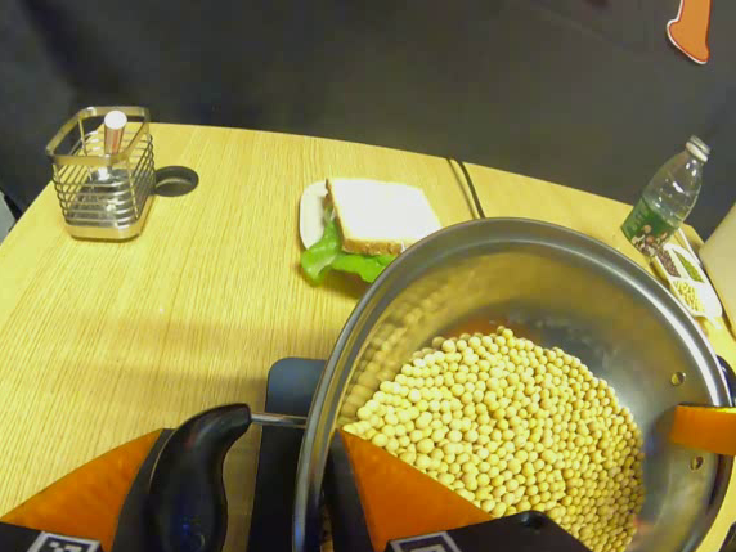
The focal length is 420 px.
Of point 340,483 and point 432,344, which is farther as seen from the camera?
point 432,344

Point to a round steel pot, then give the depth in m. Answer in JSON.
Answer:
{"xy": [525, 310], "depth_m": 0.236}

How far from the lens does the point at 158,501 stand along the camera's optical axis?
8.7 cm

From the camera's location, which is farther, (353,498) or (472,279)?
(472,279)

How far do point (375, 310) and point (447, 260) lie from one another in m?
0.051

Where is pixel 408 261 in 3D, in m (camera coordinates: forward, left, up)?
(0.164, -0.016, 0.006)

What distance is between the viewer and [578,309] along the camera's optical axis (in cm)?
23.6

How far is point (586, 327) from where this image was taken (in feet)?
0.777

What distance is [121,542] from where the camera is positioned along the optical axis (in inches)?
2.37

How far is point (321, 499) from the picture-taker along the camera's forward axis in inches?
4.02

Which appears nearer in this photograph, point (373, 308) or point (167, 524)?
point (167, 524)

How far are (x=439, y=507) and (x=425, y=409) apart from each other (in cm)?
8.9

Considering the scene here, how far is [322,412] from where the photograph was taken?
11.7 cm

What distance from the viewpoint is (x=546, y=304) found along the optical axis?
0.775 ft

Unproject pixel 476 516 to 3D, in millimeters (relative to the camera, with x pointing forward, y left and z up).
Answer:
(86, -33, -67)

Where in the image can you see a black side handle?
(191,515)

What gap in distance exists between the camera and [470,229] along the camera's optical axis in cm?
18.6

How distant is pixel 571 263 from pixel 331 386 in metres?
0.168

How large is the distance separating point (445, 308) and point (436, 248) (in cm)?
4.3
